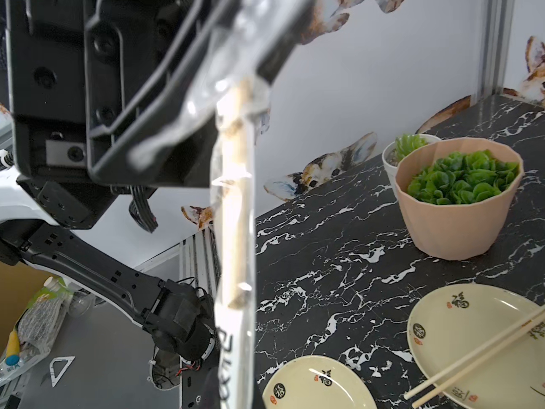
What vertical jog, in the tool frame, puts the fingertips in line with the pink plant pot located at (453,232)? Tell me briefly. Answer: The gripper should go 87 mm down.
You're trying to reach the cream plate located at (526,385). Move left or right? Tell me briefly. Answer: Pretty sure it's right.
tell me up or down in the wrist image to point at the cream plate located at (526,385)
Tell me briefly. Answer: It's down.
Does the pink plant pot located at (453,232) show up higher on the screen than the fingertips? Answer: Yes.
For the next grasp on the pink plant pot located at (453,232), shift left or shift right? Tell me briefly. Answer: I'd say right.
